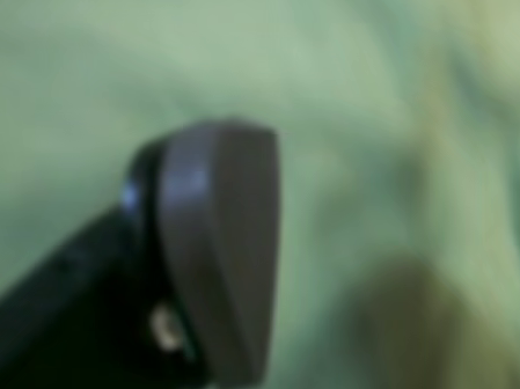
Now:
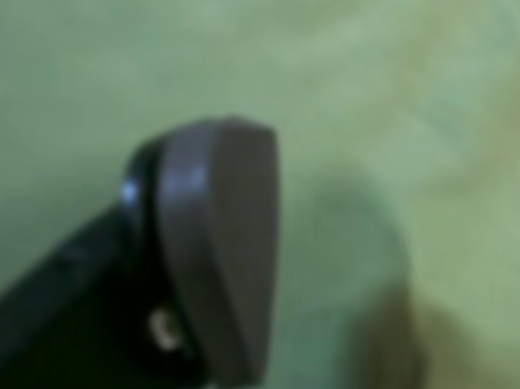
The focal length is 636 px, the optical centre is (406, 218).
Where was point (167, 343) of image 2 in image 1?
on the gripper
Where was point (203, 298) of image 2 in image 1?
on the gripper
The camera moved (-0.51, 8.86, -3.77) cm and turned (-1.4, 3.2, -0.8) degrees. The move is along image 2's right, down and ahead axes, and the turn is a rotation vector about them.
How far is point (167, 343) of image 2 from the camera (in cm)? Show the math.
Match in image 1: it moves with the camera, so can't triangulate
Depth ~ 8.8 cm
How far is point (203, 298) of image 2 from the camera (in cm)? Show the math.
Match in image 1: it moves with the camera, so can't triangulate
Depth ~ 8.4 cm
